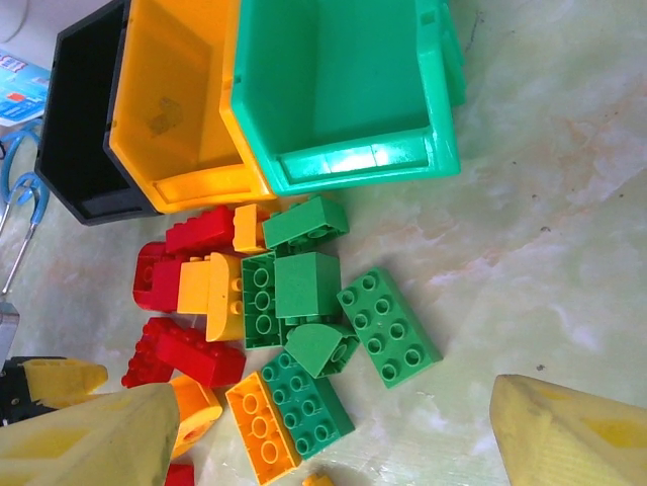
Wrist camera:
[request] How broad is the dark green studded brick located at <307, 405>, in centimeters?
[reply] 3.7 cm.
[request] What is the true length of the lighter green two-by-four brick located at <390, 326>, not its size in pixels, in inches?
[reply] 2.5 in.
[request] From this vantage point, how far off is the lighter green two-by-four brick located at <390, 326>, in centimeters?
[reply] 21.9 cm.
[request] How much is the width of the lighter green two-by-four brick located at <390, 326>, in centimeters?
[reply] 3.5 cm.
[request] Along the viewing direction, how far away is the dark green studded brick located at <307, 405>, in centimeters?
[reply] 24.0 cm.
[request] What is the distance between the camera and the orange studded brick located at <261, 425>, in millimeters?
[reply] 259 mm.
